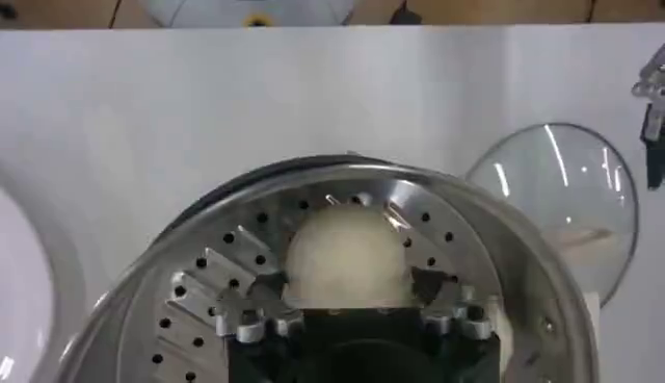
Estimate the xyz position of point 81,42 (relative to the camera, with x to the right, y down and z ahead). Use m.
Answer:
(-0.236, -0.143, 0.311)

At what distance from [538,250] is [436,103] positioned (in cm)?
26.2

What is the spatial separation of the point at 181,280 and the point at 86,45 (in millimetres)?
255

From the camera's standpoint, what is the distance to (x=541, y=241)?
0.178 metres

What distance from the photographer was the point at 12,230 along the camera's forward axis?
297 millimetres

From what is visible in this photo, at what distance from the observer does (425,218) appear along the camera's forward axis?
0.812 feet

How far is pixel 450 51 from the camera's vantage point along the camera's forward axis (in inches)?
15.67

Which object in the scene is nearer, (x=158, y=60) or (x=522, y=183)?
(x=158, y=60)

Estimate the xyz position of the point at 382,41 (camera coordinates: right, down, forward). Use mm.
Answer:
(54, -174, 378)

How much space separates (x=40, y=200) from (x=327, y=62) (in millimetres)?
315

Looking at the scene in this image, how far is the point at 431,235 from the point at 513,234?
70 millimetres

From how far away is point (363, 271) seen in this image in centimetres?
19.0

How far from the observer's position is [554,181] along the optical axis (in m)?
0.445

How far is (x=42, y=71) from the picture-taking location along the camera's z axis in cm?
30.7

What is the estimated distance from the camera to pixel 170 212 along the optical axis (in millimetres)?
347

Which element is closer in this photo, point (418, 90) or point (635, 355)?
point (418, 90)

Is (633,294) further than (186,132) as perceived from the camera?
Yes

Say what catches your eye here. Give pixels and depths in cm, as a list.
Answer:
- baozi (343,255): 19.3 cm
- steamer (209,282): 21.9 cm
